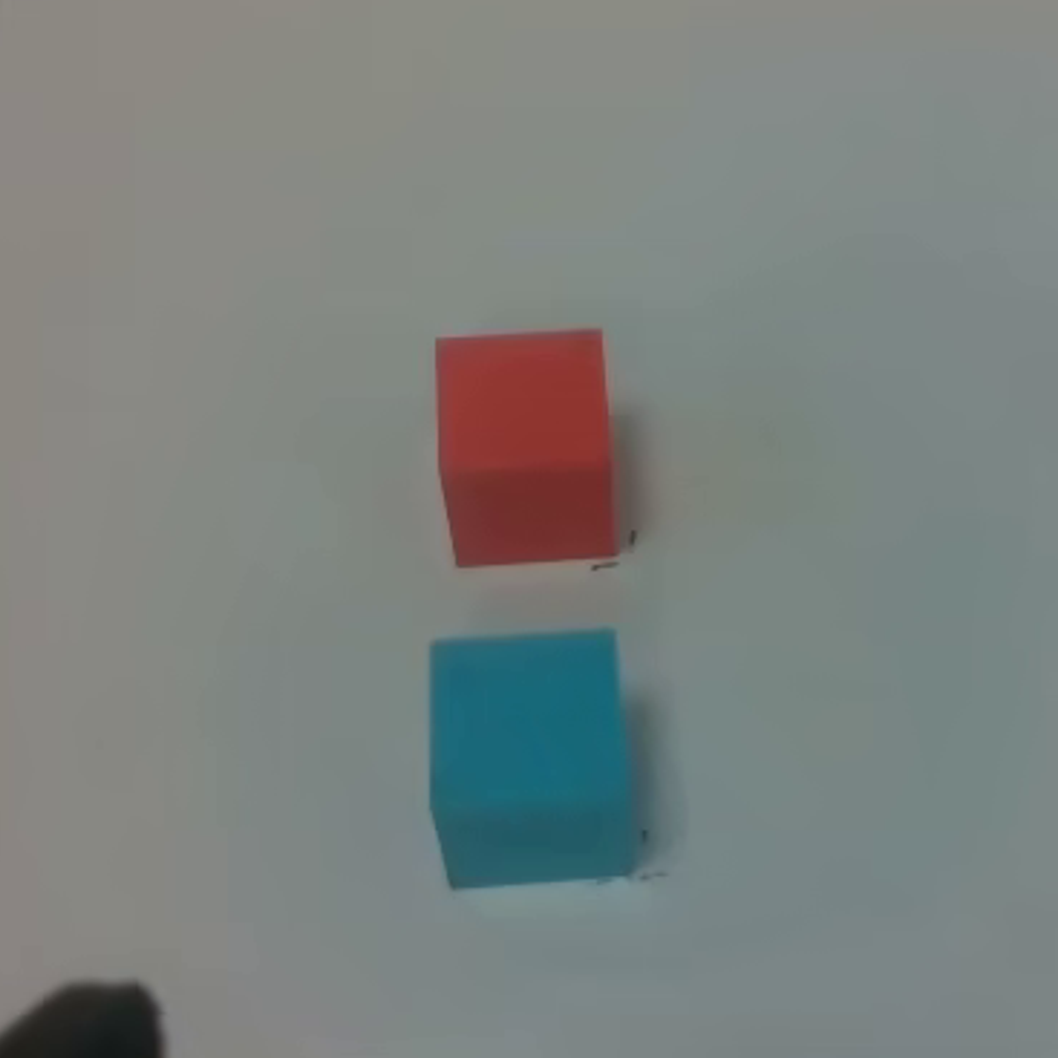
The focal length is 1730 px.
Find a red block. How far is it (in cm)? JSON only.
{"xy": [520, 442], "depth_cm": 40.2}
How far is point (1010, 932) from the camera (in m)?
0.377
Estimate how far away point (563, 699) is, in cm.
36.5
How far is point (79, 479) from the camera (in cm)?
44.6
